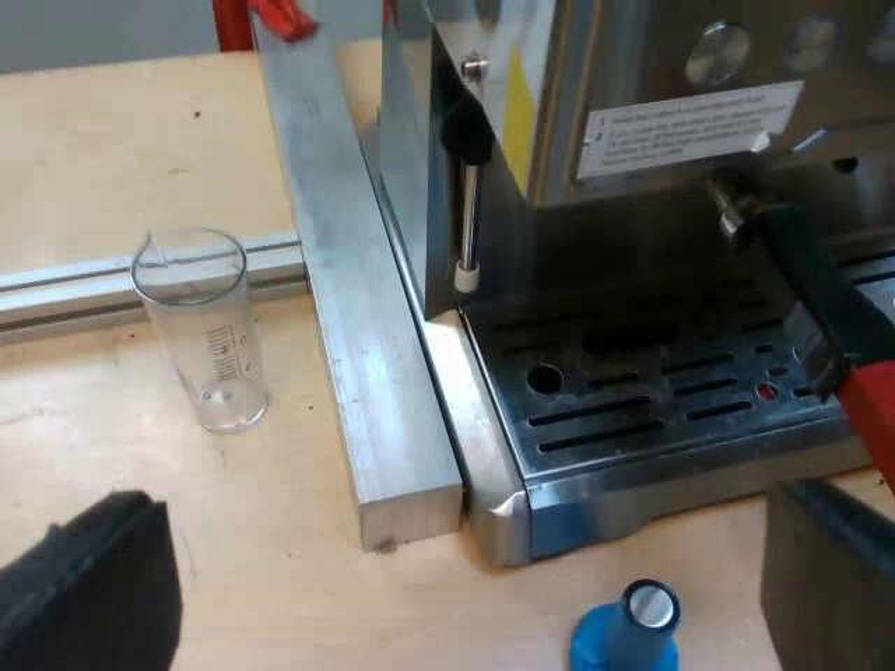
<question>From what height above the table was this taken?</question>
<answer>411 millimetres</answer>
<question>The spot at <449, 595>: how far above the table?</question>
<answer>0 millimetres</answer>
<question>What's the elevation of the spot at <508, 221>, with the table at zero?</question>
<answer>118 millimetres</answer>
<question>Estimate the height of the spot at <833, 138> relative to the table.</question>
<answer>235 millimetres</answer>
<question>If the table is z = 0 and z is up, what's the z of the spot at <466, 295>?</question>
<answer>68 millimetres</answer>
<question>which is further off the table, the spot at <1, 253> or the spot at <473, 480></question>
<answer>the spot at <473, 480></answer>
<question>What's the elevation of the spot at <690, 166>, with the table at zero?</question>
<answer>234 millimetres</answer>
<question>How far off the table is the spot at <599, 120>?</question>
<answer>257 millimetres</answer>
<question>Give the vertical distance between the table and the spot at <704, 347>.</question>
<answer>55 millimetres</answer>
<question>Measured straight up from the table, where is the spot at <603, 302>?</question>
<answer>55 millimetres</answer>
